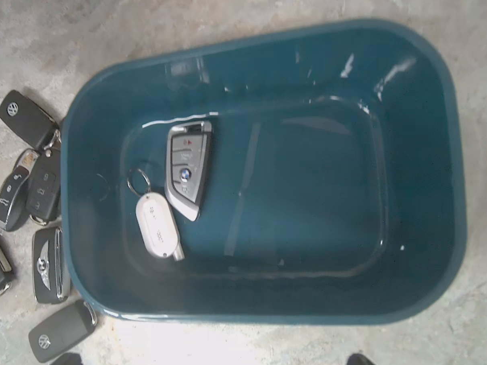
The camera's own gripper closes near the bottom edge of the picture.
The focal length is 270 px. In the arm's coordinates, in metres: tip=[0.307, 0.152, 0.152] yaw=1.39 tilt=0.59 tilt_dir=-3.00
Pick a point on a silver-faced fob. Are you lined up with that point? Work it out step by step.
Silver-faced fob: pixel (11, 215)
Spot straight below the gripper: (244, 291)
Offset right in the image ≈ -0.233 m
Offset up in the image ≈ 0.057 m
Image right, in the arm's axes = (cos(yaw), sin(yaw)) = (cos(1.39), sin(1.39)) = (0.180, 0.984)
Image up, in the arm's axes = (-sin(yaw), cos(yaw)) = (-0.984, 0.180)
Move = offset right × image right + offset up × image up = -0.233 × (0.180, 0.984) + 0.057 × (-0.984, 0.180) = (-0.098, -0.219) m
Target = tip + move = (0.307, 0.152) + (-0.098, -0.219) = (0.209, -0.067) m
Length of the move = √((-0.098)² + (-0.219)²) = 0.240 m
Lined up (within 0.02 m)? 0.240 ≥ 0.02, so no
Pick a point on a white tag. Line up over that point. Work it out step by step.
White tag: pixel (153, 210)
Spot straight below the gripper: (244, 291)
Offset right in the image ≈ -0.080 m
Offset up in the image ≈ 0.061 m
Image right, in the arm's axes = (cos(yaw), sin(yaw)) = (cos(1.39), sin(1.39)) = (0.180, 0.984)
Image up, in the arm's axes = (-sin(yaw), cos(yaw)) = (-0.984, 0.180)
Move = offset right × image right + offset up × image up = -0.080 × (0.180, 0.984) + 0.061 × (-0.984, 0.180) = (-0.074, -0.068) m
Target = tip + move = (0.307, 0.152) + (-0.074, -0.068) = (0.233, 0.084) m
Length of the move = √((-0.074)² + (-0.068)²) = 0.100 m
Already lined up (within 0.02 m)? 0.100 ≥ 0.02, so no
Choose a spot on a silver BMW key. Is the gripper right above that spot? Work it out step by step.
Silver BMW key: pixel (188, 136)
Spot straight below the gripper: (244, 291)
Offset right in the image ≈ -0.049 m
Offset up in the image ≈ 0.118 m
Image right, in the arm's axes = (cos(yaw), sin(yaw)) = (cos(1.39), sin(1.39)) = (0.180, 0.984)
Image up, in the arm's axes = (-sin(yaw), cos(yaw)) = (-0.984, 0.180)
Move = offset right × image right + offset up × image up = -0.049 × (0.180, 0.984) + 0.118 × (-0.984, 0.180) = (-0.125, -0.027) m
Target = tip + move = (0.307, 0.152) + (-0.125, -0.027) = (0.182, 0.125) m
Length of the move = √((-0.125)² + (-0.027)²) = 0.128 m
Lined up (within 0.02 m)? 0.128 ≥ 0.02, so no
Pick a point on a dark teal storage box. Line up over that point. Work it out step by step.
Dark teal storage box: pixel (328, 233)
Spot straight below the gripper: (244, 291)
Offset right in the image ≈ 0.064 m
Offset up in the image ≈ 0.042 m
Image right, in the arm's axes = (cos(yaw), sin(yaw)) = (cos(1.39), sin(1.39)) = (0.180, 0.984)
Image up, in the arm's axes = (-sin(yaw), cos(yaw)) = (-0.984, 0.180)
Move = offset right × image right + offset up × image up = 0.064 × (0.180, 0.984) + 0.042 × (-0.984, 0.180) = (-0.030, 0.071) m
Target = tip + move = (0.307, 0.152) + (-0.030, 0.071) = (0.277, 0.223) m
Length of the move = √((-0.030)² + 0.071²) = 0.077 m
Already lined up (within 0.02 m)? 0.077 ≥ 0.02, so no
